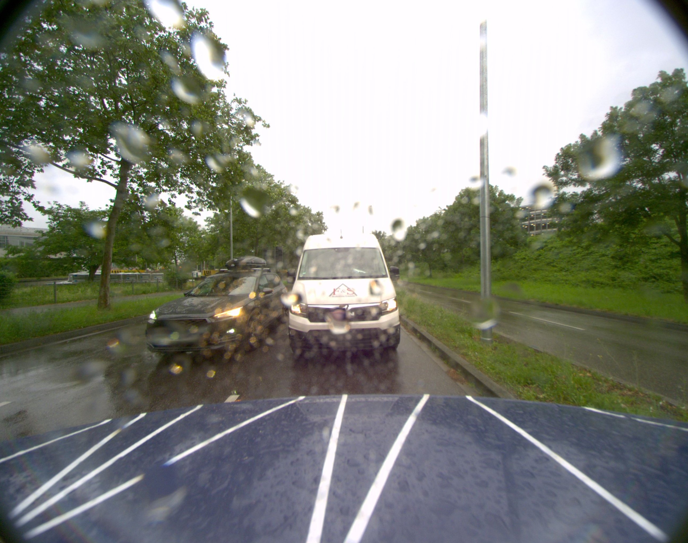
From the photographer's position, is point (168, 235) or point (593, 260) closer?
point (168, 235)

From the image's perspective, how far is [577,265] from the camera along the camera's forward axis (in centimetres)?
2066

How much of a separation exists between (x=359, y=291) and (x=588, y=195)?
1205 centimetres

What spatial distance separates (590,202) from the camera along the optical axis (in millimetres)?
10182

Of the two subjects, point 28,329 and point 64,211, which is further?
point 64,211

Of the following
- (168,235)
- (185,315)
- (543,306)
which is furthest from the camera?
(168,235)

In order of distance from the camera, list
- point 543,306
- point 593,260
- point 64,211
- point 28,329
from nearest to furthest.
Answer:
point 28,329 → point 543,306 → point 593,260 → point 64,211

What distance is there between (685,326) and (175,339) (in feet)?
43.0

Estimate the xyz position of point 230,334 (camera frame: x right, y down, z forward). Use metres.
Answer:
(-2.00, 1.05, 4.20)

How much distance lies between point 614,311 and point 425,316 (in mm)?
8476

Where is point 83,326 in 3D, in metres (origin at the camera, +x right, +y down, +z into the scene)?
(-7.95, 1.58, 7.33)

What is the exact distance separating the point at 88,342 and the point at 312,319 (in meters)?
7.78

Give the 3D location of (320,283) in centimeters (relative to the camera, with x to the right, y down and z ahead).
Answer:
(-48, 18, 462)

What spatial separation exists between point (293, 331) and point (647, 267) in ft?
72.8

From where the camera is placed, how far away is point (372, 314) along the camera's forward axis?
12.6ft

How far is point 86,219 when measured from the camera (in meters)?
22.7

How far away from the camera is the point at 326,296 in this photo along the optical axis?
163 inches

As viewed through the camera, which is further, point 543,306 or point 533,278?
point 533,278

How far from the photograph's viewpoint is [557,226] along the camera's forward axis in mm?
12029

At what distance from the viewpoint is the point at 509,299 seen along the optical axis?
47.0 feet

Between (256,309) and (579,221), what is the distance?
14.8 m

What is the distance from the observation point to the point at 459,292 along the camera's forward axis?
65.7 feet

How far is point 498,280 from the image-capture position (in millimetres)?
25001
